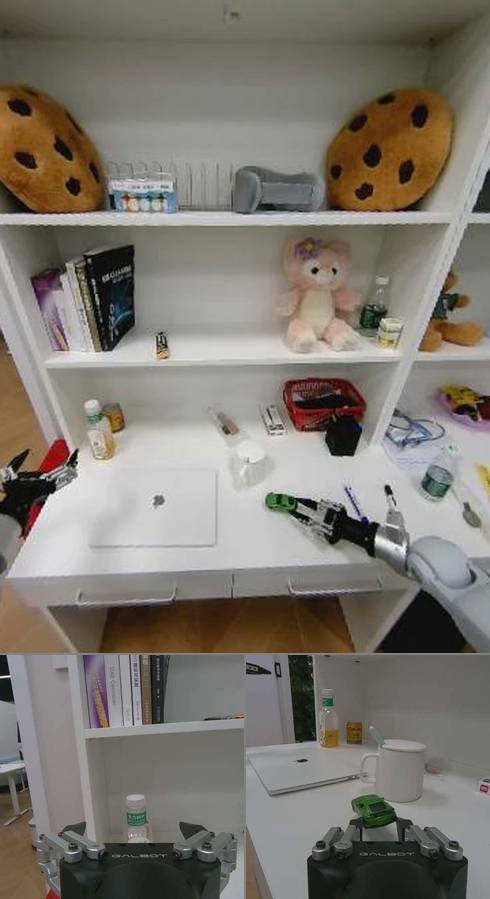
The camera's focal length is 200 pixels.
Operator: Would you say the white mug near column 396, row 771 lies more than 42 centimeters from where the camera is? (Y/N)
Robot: N.
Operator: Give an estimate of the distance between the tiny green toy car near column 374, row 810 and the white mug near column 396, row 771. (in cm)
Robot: My estimate is 13.5 centimeters.
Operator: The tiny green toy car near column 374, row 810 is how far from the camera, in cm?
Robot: Its depth is about 21.1 centimeters.
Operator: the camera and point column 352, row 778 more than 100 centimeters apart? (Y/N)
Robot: N.
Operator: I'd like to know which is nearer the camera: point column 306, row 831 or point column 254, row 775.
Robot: Point column 306, row 831, by the look of it.
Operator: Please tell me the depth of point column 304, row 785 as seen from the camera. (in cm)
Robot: 37.8 centimeters.
